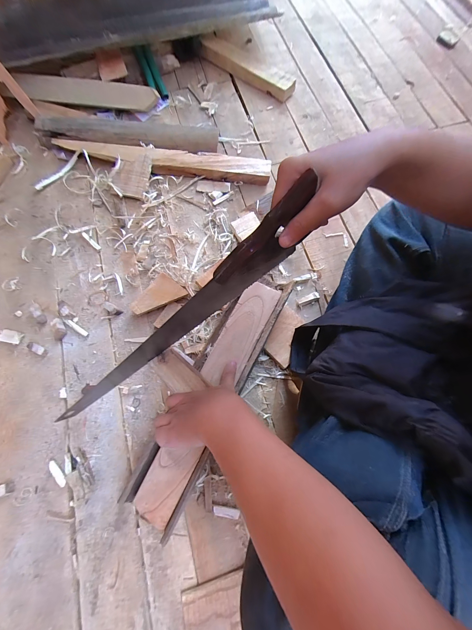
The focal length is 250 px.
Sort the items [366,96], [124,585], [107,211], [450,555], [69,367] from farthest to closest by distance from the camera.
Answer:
1. [366,96]
2. [107,211]
3. [69,367]
4. [124,585]
5. [450,555]

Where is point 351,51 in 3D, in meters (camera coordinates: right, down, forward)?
(0.351, -0.798, 0.742)

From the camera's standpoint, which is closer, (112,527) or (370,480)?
(370,480)

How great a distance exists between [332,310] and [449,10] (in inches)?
48.37

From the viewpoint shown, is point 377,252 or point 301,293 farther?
point 301,293

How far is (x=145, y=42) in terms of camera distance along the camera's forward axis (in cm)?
64.3

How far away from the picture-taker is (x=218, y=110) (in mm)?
660

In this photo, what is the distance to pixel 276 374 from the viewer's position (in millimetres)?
448

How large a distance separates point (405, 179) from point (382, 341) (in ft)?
0.589

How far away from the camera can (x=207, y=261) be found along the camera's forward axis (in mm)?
521

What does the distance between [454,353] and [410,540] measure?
0.689 ft

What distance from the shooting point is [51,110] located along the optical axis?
0.629 metres

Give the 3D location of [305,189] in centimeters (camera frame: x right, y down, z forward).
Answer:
(6.3, -11.5, 22.4)

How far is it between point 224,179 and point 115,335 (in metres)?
0.428

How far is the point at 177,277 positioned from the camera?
0.482 meters

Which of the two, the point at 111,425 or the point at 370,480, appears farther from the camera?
the point at 111,425

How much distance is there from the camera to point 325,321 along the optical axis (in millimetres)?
384

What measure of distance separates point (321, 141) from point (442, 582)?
0.795 metres

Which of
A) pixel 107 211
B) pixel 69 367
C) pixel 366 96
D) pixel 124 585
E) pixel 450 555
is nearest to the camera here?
pixel 450 555

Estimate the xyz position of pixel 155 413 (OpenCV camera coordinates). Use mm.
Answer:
(-142, 174, 431)

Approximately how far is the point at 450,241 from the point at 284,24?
917mm

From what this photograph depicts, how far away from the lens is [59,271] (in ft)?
1.679

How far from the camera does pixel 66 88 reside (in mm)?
621
